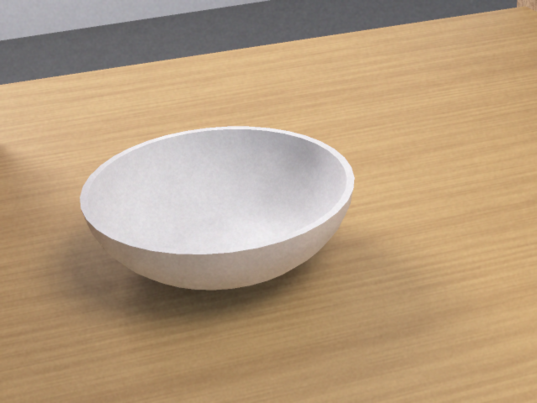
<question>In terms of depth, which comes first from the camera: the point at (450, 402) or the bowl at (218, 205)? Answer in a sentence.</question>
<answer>I'd say the point at (450, 402).</answer>
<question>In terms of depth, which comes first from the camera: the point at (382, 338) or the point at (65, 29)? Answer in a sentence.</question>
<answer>I'd say the point at (382, 338).</answer>
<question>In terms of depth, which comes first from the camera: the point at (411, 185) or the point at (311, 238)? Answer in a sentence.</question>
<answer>I'd say the point at (311, 238).</answer>
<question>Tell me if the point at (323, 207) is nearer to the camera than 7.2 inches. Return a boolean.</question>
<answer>false</answer>
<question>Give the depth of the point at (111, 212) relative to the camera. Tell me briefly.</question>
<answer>Estimated at 15.4 inches.</answer>
